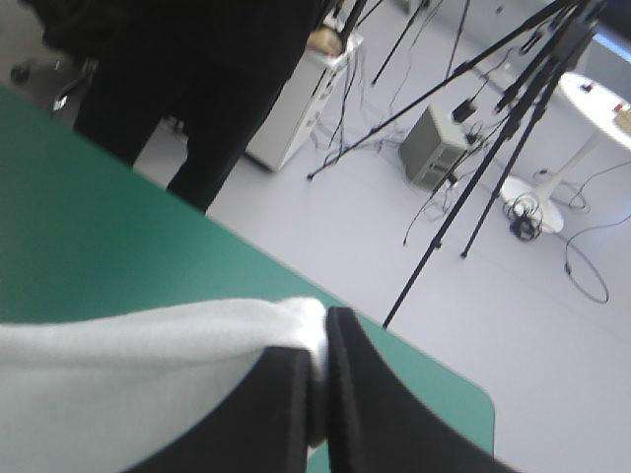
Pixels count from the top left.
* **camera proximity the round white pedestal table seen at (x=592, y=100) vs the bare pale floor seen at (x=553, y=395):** bare pale floor
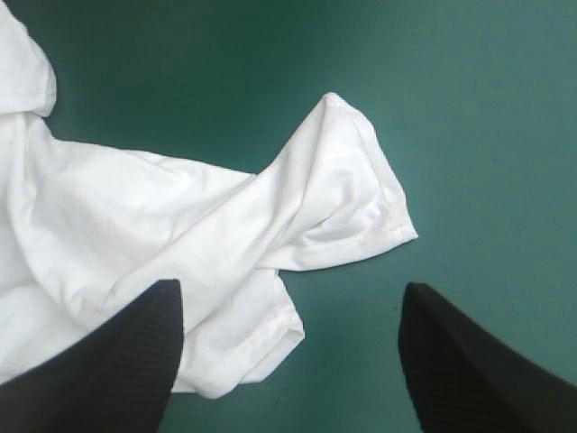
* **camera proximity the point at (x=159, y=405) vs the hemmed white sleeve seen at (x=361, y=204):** point at (x=159, y=405)
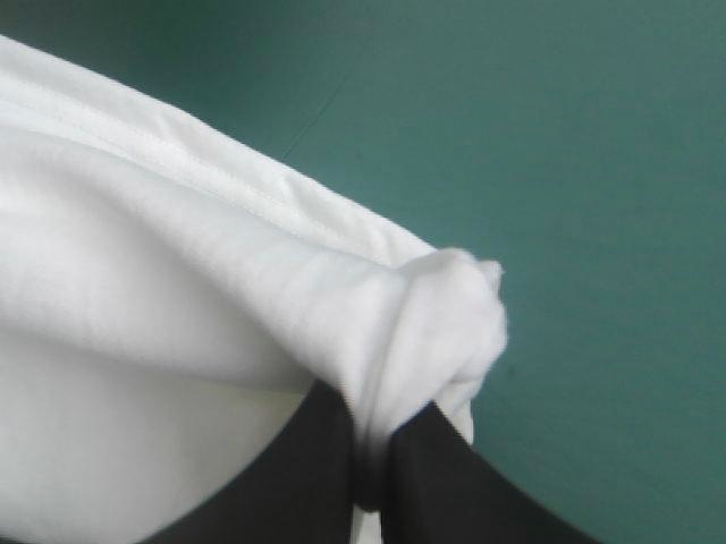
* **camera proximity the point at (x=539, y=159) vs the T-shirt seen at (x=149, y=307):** T-shirt seen at (x=149, y=307)
